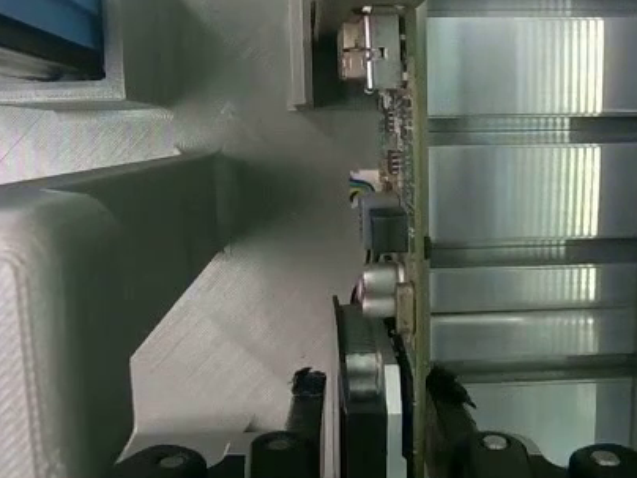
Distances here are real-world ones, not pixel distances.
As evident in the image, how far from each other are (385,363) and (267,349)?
0.082m

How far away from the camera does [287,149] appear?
188 mm

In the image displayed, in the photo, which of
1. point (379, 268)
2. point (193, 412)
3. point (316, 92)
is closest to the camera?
point (379, 268)

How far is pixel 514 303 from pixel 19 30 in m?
0.160

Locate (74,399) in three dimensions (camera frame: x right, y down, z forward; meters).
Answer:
(-0.021, 0.014, 0.055)

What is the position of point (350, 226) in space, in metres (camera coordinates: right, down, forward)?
(0.010, -0.004, 0.193)

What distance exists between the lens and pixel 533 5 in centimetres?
18.5

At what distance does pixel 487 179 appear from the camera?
19.5cm

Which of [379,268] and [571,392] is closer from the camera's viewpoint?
[379,268]

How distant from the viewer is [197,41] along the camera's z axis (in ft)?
0.599

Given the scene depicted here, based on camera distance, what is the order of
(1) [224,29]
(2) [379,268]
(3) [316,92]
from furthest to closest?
1. (1) [224,29]
2. (3) [316,92]
3. (2) [379,268]

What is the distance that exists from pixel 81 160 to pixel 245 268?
5.9 centimetres

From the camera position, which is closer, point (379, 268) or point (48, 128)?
point (379, 268)

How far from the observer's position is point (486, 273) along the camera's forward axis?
20.0 cm

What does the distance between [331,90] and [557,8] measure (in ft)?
0.256

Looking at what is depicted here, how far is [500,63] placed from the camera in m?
0.188

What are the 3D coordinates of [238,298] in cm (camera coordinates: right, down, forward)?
(-2.5, 1.9, 19.6)

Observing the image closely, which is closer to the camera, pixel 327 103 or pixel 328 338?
pixel 327 103

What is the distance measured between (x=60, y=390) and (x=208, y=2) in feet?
0.497

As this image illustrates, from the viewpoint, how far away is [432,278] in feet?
0.659

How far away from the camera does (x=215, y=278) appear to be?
0.640ft

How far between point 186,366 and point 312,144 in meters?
0.081

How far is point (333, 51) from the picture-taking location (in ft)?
0.500
